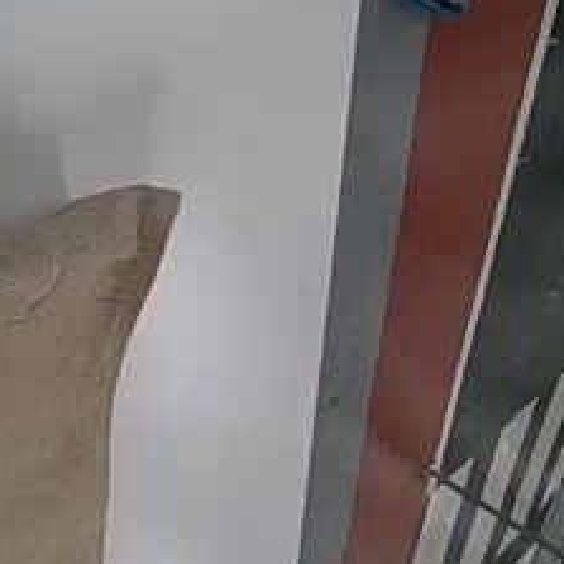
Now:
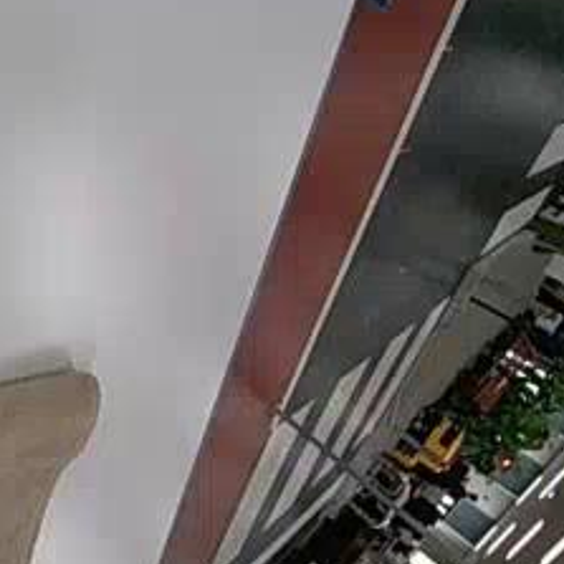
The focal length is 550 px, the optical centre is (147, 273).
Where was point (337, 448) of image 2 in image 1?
[518, 514]
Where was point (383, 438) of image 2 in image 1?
out of view
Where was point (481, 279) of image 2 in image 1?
out of view
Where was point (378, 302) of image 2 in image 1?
[531, 333]
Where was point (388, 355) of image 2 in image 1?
[560, 393]
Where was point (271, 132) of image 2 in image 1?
[292, 151]
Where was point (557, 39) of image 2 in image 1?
out of view
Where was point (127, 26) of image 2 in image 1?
[49, 53]
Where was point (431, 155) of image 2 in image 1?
[560, 160]
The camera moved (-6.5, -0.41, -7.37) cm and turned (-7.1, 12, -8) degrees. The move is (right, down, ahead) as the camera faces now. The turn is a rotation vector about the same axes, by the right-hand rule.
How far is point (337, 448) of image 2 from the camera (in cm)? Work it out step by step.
Same point in image 1: (518, 514)
Lens distortion: too large to triangulate
Depth by eye ≈ 564.0 cm
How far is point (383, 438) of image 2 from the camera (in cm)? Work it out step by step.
Same point in image 1: out of view, so can't triangulate
Depth by eye ≈ 717.6 cm
